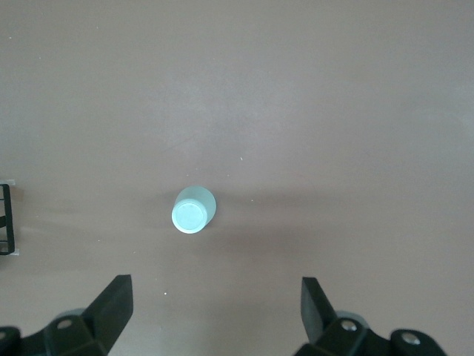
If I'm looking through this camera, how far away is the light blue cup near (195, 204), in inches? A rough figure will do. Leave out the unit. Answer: 18
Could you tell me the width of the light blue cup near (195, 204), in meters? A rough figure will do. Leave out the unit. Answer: 0.06
